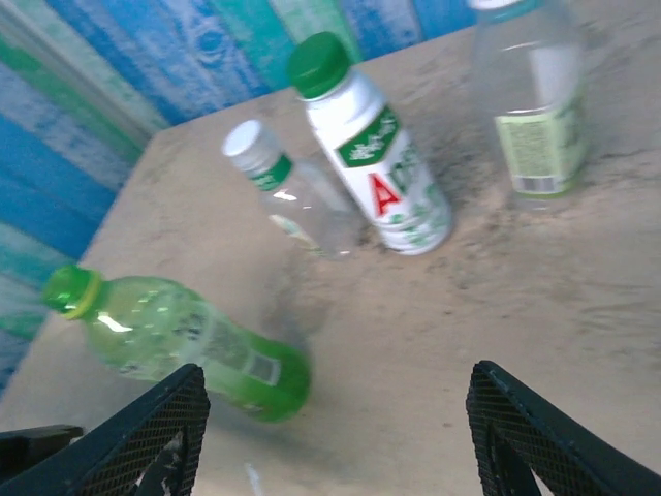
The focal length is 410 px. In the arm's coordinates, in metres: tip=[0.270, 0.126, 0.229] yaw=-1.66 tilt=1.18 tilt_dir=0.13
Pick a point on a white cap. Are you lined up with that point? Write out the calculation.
White cap: at (246, 140)
Going straight down, the gripper lands at: (511, 485)
Offset right in the image ~ -0.112 m
Offset up in the image ~ 0.225 m
Image right, in the arm's axes = (cos(yaw), sin(yaw)) = (cos(-1.66), sin(-1.66)) = (-0.089, -0.996)
Image up, in the arm's axes = (-sin(yaw), cos(yaw)) = (0.996, -0.089)
Move = offset right * image right + offset up * image up = -0.112 * (-0.089, -0.996) + 0.225 * (0.996, -0.089) = (0.234, 0.092) m
New position = tip + move = (0.270, 0.126) + (0.234, 0.092) = (0.504, 0.218) m
Length of the move = sqrt(0.234**2 + 0.092**2) = 0.251 m
Lined up (within 0.02 m)? 0.251 >= 0.02, so no
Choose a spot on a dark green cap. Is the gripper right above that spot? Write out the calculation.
Dark green cap: at (317, 62)
Going straight down, the gripper lands at: (511, 485)
Offset right in the image ~ -0.024 m
Offset up in the image ~ 0.200 m
Image right, in the arm's axes = (cos(yaw), sin(yaw)) = (cos(-1.66), sin(-1.66)) = (-0.089, -0.996)
Image up, in the arm's axes = (-sin(yaw), cos(yaw)) = (0.996, -0.089)
Move = offset right * image right + offset up * image up = -0.024 * (-0.089, -0.996) + 0.200 * (0.996, -0.089) = (0.201, 0.006) m
New position = tip + move = (0.270, 0.126) + (0.201, 0.006) = (0.471, 0.132) m
Length of the move = sqrt(0.201**2 + 0.006**2) = 0.201 m
Lined up (within 0.02 m)? 0.201 >= 0.02, so no
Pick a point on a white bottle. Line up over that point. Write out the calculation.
White bottle: at (377, 165)
Going straight down, the gripper lands at: (511, 485)
Offset right in the image ~ -0.022 m
Offset up in the image ~ 0.185 m
Image right, in the arm's axes = (cos(yaw), sin(yaw)) = (cos(-1.66), sin(-1.66)) = (-0.089, -0.996)
Image up, in the arm's axes = (-sin(yaw), cos(yaw)) = (0.996, -0.089)
Move = offset right * image right + offset up * image up = -0.022 * (-0.089, -0.996) + 0.185 * (0.996, -0.089) = (0.186, 0.005) m
New position = tip + move = (0.270, 0.126) + (0.186, 0.005) = (0.456, 0.131) m
Length of the move = sqrt(0.186**2 + 0.005**2) = 0.186 m
Lined up before moving (within 0.02 m)? 0.186 >= 0.02, so no
